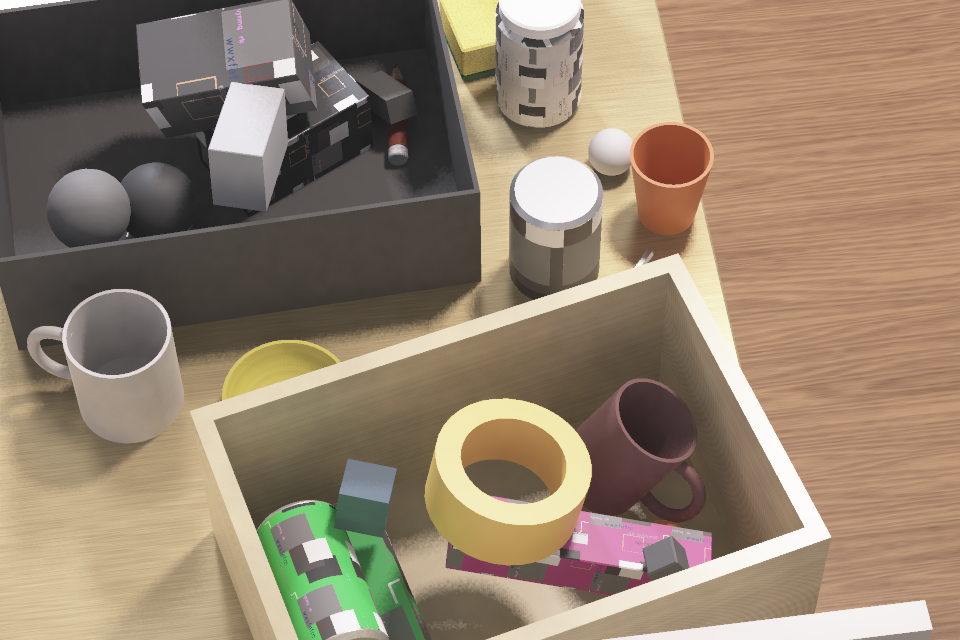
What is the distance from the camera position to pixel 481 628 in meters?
1.84

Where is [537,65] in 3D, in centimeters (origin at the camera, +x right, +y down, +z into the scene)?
(4.8, -21.1, 204.9)

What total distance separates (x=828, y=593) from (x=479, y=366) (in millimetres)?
1018

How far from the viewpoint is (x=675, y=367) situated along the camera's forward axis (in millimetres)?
1887

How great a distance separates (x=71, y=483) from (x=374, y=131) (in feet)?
1.37

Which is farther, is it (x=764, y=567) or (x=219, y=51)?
(x=219, y=51)

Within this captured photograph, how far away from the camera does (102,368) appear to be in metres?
1.98

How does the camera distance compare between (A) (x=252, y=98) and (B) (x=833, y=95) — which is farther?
(B) (x=833, y=95)

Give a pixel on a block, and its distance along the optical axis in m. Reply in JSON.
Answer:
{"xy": [388, 97], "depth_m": 2.077}

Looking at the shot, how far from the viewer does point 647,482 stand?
1814 millimetres

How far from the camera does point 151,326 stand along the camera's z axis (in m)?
1.94

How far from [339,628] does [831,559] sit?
3.772 ft

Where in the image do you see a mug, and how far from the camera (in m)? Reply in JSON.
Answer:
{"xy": [118, 348], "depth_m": 1.975}

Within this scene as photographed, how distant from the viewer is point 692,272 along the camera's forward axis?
203.4 centimetres

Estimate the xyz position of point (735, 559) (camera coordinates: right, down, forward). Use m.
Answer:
(0.175, 0.164, 1.687)

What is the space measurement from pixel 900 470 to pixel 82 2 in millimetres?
1202

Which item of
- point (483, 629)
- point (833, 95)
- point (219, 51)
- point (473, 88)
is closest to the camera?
point (483, 629)

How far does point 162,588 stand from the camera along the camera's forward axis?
187.0 centimetres

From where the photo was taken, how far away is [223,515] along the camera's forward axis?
175.9 cm
